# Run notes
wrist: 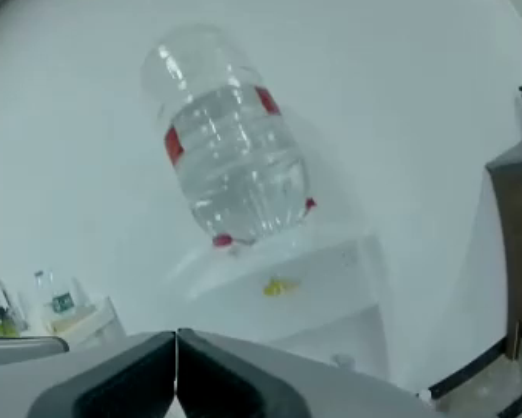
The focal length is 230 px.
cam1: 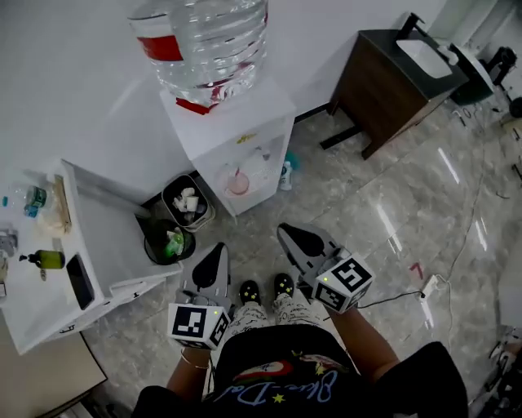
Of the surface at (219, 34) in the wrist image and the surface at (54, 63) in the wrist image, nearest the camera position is the surface at (219, 34) in the wrist image.
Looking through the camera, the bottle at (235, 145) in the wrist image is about 369mm away.
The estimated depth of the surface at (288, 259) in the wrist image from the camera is 336mm.
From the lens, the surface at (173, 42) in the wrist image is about 376mm away.
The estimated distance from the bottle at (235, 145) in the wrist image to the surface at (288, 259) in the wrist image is 191mm.
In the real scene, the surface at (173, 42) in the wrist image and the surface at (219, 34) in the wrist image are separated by 95mm, point to point.
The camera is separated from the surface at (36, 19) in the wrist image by 645mm.
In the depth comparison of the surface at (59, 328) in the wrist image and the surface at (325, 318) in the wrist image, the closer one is the surface at (325, 318) in the wrist image.
